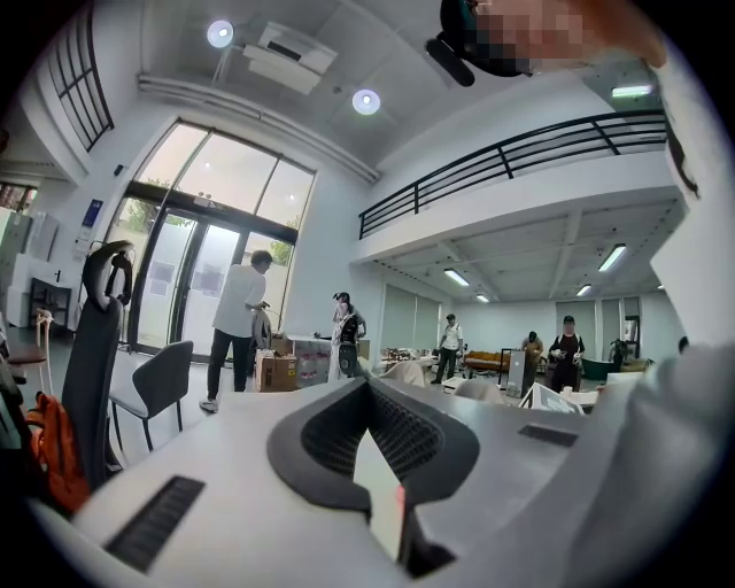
I'd like to know the distance between the point at [454, 214] and the point at [492, 362]. In metres, please.
5.21
Depth check: is the point at [422, 296] in front of the point at [454, 214] from the camera's point of view?
no
quick check: the point at [426, 218] or the point at [464, 269] closer to cam?
point at [426, 218]
Depth estimate for the point at [492, 362], please. In metres, please.
4.81
i need the depth for the point at [339, 208]
In metres, please.
3.84
Need depth of the point at [498, 164] from the camera. In metres, please.
1.80
